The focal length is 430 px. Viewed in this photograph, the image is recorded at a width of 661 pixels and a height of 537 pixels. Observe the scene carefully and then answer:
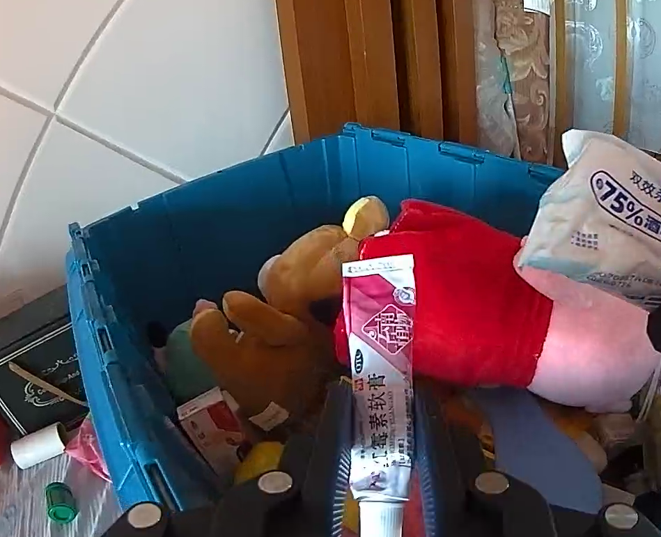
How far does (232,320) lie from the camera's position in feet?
0.976

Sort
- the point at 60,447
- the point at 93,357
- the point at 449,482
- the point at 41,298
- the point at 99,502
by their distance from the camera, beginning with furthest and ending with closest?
the point at 41,298
the point at 60,447
the point at 99,502
the point at 93,357
the point at 449,482

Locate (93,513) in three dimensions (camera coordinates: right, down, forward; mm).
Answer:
(-317, 305, 424)

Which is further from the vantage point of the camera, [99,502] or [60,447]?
[60,447]

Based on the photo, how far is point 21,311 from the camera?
0.539 metres

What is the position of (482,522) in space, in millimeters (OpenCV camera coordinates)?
(26, 46, 64)

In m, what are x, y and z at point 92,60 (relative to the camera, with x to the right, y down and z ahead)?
(-0.410, -0.352, 0.582)

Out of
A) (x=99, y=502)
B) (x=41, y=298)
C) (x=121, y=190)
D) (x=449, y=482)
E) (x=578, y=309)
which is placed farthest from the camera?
(x=121, y=190)

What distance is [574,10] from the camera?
1032 mm

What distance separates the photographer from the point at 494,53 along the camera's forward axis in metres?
0.976

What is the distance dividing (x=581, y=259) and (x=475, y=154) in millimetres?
321

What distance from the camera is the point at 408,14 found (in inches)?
30.44

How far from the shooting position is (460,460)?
0.081 metres

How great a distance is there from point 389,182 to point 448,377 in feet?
1.188

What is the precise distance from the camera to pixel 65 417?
539mm

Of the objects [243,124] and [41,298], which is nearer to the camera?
[41,298]

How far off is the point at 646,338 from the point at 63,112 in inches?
31.32

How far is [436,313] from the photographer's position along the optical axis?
0.197 metres

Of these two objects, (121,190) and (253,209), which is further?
(121,190)

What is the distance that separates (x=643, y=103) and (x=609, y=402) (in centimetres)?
127.7

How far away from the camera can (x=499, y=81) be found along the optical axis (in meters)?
1.002

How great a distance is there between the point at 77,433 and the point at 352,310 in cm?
61.4

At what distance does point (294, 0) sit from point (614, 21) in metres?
1.019
